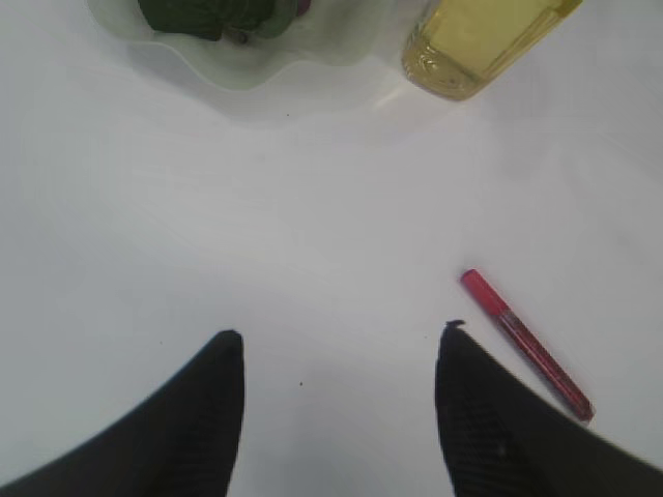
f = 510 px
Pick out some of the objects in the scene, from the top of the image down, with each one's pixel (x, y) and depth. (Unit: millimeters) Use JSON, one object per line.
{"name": "pale green bowl", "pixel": [334, 32], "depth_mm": 333}
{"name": "yellow glass bottle", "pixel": [459, 47], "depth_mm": 312}
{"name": "red pen", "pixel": [488, 299], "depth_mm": 341}

